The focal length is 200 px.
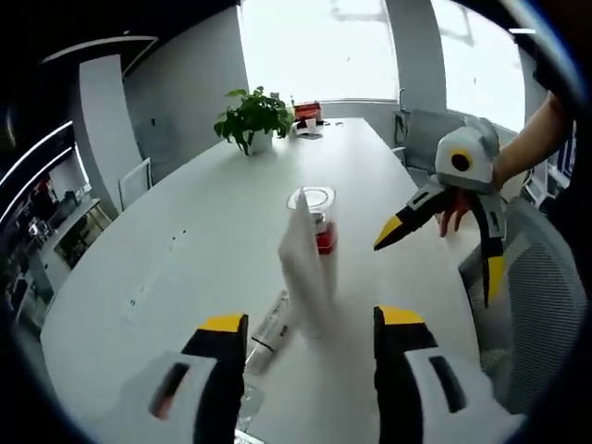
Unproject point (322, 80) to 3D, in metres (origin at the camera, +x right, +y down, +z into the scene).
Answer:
(0.263, -1.641, 1.847)

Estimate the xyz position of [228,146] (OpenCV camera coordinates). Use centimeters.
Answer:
(-48.8, -51.2, 121.1)

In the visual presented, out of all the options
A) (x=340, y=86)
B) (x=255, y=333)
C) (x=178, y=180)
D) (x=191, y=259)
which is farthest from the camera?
(x=340, y=86)

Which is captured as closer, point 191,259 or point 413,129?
point 191,259

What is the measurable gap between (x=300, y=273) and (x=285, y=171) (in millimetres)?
591

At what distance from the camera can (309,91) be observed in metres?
1.95

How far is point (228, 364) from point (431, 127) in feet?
5.45

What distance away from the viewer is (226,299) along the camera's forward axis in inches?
10.85

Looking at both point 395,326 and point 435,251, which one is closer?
point 395,326

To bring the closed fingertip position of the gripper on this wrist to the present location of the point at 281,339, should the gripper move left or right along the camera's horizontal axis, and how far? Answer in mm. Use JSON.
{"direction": "left", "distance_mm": 21}

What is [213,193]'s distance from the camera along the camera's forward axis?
0.60m

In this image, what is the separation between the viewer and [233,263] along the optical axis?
33.9 centimetres

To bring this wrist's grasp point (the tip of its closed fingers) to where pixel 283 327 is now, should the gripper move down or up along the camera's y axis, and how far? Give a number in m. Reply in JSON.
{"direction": "down", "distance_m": 0.078}

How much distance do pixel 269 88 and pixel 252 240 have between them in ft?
7.62

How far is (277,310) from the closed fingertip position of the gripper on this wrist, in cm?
12.0

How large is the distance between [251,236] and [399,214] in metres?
0.29

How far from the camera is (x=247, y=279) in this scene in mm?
305

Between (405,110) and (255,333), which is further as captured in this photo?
(405,110)

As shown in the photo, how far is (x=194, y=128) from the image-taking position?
2.30 meters

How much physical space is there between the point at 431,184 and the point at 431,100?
240.6 cm

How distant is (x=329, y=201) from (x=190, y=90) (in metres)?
2.99

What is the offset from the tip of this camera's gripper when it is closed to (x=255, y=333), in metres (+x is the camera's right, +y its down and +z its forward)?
(-0.050, 0.083, 0.076)

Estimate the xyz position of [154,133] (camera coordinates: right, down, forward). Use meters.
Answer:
(-2.410, -1.454, 2.333)

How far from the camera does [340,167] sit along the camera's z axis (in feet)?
2.05

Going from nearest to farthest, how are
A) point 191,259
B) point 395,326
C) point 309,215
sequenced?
1. point 395,326
2. point 309,215
3. point 191,259

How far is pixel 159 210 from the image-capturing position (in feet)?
1.89

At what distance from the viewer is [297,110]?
55.11 inches
